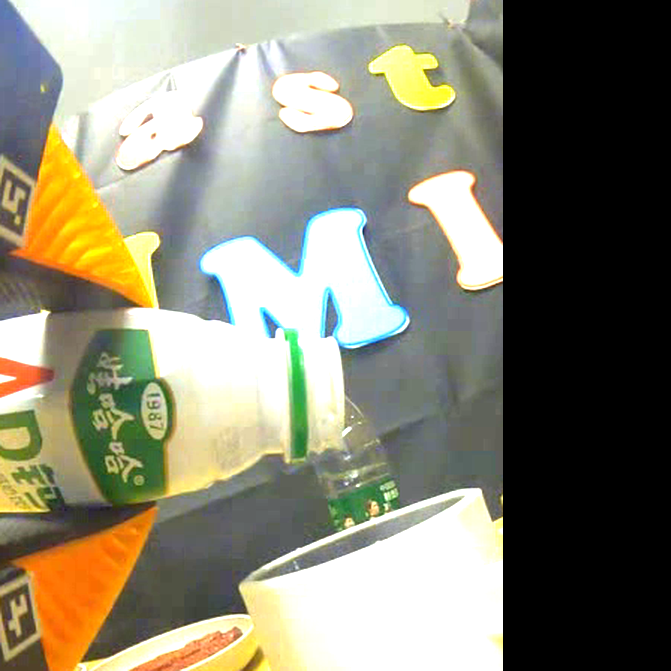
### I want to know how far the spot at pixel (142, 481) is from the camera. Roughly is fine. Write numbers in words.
five inches

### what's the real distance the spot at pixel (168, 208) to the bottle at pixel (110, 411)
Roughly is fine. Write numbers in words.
thirty-seven inches

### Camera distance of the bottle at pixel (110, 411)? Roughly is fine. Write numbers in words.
four inches

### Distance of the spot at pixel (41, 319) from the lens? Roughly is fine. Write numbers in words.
five inches

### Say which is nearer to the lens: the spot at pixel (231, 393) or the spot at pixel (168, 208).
the spot at pixel (231, 393)

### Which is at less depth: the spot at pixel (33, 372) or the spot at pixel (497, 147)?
the spot at pixel (33, 372)

